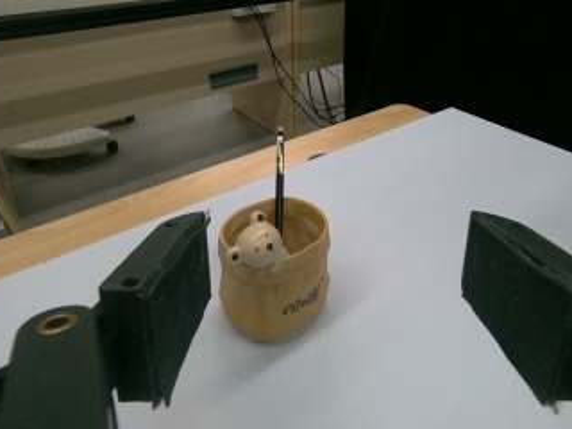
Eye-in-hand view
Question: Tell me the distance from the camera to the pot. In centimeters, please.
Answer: 24.6 centimetres

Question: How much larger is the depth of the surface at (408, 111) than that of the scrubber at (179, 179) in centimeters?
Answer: There isn't a scrubber in this view.

